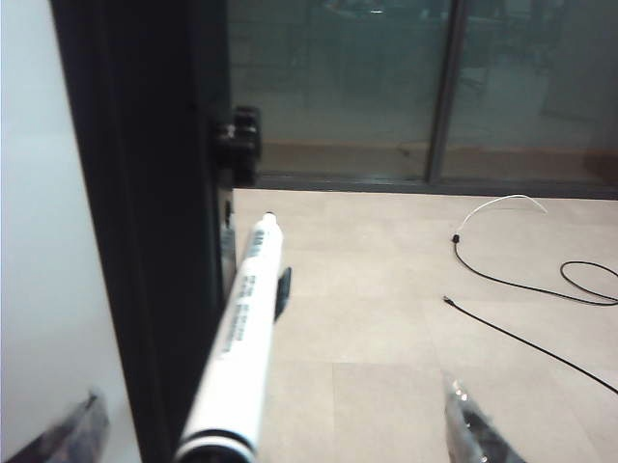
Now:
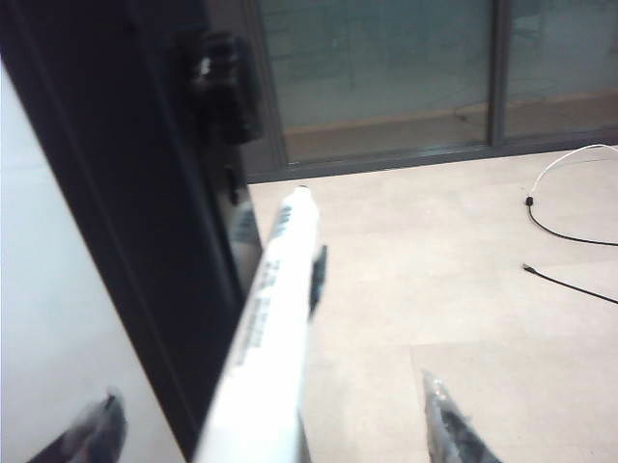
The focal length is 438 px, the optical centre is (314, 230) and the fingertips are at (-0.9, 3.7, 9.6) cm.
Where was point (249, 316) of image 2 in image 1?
[232, 317]
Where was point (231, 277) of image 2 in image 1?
[218, 285]
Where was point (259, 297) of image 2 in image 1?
[239, 303]
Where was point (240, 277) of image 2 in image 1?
[224, 285]
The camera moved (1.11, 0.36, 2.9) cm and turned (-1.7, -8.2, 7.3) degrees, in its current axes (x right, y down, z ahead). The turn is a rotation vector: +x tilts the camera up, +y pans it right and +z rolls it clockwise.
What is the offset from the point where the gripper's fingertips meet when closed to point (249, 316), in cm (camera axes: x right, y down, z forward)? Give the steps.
Match in image 1: (232, 317)
Lens distortion: small
Corrected for the turn = (232, 317) rotated by (1.7, 8.2, -7.3) degrees = (306, 308)
Shift in x = 306 − 249 = 57 px
Pixels from centre = 306 − 314 = -8 px
Depth = (focal length × move right − pixels from centre × move ahead) / shift = (438 × 1.11 − (-8) × 2.9) / 57 = (486.18 − (-23.2)) / 57 = 509.38 / 57 = 8.9 cm
Right of the camera = (x − centre x) × depth / focal length = (249 − 314) × 8.9 / 438 = -1.3 cm
Down from the camera = (y − centre y) × depth / focal length = (316 − 230) × 8.9 / 438 = 1.7 cm
From the fingertips = (right, down, depth) − fingertips = (-1.3, 1.7, 8.9) − (-0.9, 3.7, 9.6) = (-0.4, -2.0, -0.7) cm
If I closed now, would that point be between the fingertips? no
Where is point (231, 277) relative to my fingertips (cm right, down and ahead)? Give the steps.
Match in image 1: (218, 285)
Lens distortion: small
Corrected for the turn = (218, 285) rotated by (1.7, 8.2, -7.3) degrees = (289, 278)
Shift in x = 289 − 231 = 58 px
Pixels from centre = 289 − 314 = -25 px
Depth = (focal length × move right − pixels from centre × move ahead) / shift = (438 × 1.11 − (-25) × 2.9) / 58 = (486.18 − (-72.5)) / 58 = 558.68 / 58 = 9.6 cm
Right of the camera = (x − centre x) × depth / focal length = (231 − 314) × 9.6 / 438 = -1.8 cm
Down from the camera = (y − centre y) × depth / focal length = (277 − 230) × 9.6 / 438 = 1.0 cm
From the fingertips = (right, down, depth) − fingertips = (-1.8, 1.0, 9.6) − (-0.9, 3.7, 9.6) = (-0.9, -2.7, 0.0) cm
If I closed now, would that point be between the fingertips? no
